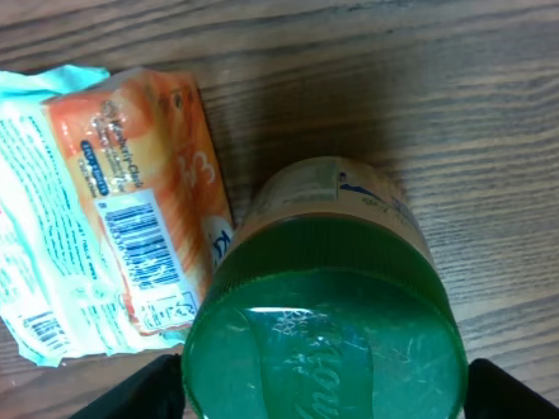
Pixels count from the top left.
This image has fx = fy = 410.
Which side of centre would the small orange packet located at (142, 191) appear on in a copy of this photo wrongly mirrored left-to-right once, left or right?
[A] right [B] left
[A]
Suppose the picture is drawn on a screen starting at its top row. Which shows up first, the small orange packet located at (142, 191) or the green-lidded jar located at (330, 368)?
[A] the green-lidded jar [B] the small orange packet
[B]
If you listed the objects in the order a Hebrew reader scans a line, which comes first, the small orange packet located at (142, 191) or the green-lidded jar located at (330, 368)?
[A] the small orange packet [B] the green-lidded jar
[B]
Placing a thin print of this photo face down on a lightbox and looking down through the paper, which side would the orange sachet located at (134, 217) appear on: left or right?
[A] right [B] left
[A]
